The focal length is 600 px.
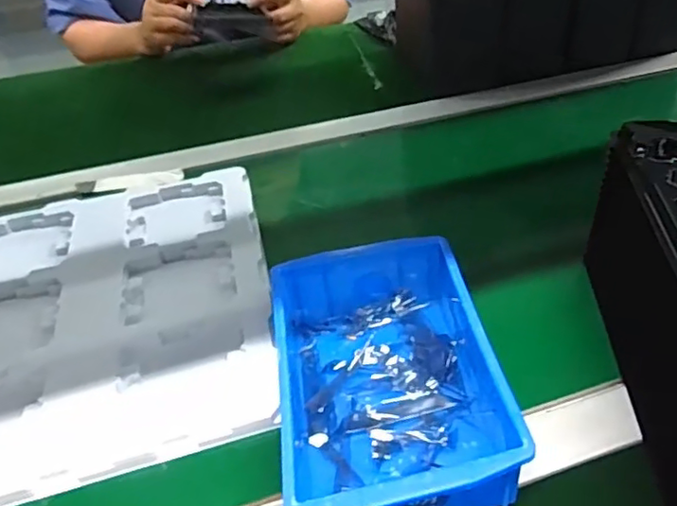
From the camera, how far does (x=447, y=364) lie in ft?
1.374

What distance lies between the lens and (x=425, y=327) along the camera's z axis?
45.5 centimetres

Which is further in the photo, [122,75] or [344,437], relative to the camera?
[122,75]

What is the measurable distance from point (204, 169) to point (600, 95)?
0.483 m

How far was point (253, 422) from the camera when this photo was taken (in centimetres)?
41.4

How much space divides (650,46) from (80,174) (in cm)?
73.3

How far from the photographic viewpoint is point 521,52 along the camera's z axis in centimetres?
74.9

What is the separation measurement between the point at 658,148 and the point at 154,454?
396 millimetres

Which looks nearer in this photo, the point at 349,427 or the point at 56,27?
the point at 349,427

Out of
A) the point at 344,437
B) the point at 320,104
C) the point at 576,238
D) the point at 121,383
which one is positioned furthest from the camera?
the point at 320,104

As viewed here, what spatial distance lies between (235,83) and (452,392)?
2.006 ft

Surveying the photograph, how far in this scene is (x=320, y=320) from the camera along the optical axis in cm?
48.1

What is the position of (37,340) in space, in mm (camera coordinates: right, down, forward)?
(-229, 68, 504)

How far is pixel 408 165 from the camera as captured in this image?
2.083 ft

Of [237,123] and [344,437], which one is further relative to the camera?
[237,123]

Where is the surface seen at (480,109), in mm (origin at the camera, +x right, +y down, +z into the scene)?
(174, -175, 714)

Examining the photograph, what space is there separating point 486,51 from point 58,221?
52.1cm

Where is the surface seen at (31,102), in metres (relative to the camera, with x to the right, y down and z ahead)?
(-0.427, -0.213, 0.924)

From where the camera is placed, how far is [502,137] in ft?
2.166

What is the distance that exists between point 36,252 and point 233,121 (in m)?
0.306

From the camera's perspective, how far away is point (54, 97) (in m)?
0.927

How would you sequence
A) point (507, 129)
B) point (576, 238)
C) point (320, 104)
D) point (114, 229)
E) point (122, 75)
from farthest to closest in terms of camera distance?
1. point (122, 75)
2. point (320, 104)
3. point (507, 129)
4. point (114, 229)
5. point (576, 238)

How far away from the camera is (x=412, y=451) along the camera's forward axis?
37.4cm
